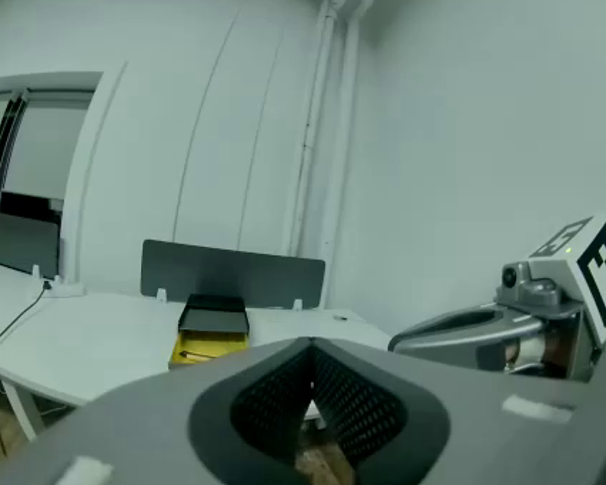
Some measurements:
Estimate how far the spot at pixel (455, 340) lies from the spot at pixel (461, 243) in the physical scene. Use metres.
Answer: 0.697
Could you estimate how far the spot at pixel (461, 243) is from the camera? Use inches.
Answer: 25.2
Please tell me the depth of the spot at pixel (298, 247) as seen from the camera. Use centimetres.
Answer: 111.6
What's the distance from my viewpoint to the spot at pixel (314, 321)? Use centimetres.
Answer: 91.0
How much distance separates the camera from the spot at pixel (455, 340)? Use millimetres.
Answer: 112
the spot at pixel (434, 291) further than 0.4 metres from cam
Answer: Yep
